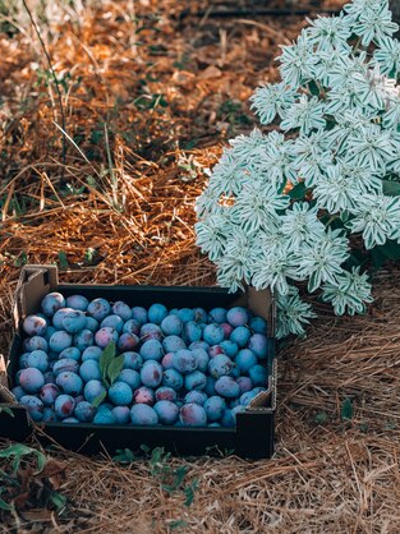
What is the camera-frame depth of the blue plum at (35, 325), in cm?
279.7
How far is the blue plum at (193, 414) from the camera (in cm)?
253.5
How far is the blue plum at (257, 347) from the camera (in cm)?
273.8
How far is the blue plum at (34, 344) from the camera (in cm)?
275.8
